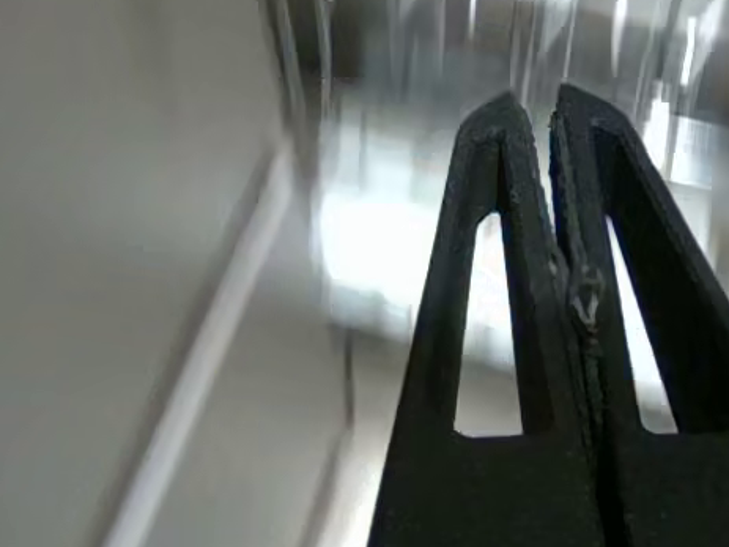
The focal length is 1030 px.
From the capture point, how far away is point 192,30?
336 millimetres

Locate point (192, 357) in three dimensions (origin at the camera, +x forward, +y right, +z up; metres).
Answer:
(0.416, -0.067, -0.032)

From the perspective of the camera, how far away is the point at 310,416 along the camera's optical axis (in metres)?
0.671

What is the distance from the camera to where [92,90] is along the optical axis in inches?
11.08

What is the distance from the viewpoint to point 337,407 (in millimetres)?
766

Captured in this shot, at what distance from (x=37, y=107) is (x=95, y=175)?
4.1 centimetres

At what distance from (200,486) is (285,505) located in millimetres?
218

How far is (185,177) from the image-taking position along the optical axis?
0.362m

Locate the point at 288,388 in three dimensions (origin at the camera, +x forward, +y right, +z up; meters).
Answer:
(0.582, -0.041, -0.063)

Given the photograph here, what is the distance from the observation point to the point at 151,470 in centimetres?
39.7

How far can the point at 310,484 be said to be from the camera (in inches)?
28.86

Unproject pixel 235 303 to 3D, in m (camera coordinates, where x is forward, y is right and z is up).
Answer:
(0.438, -0.053, -0.012)

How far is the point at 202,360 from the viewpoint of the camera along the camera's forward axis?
1.377ft

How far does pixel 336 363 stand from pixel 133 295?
392mm

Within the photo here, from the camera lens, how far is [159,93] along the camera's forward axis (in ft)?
1.063
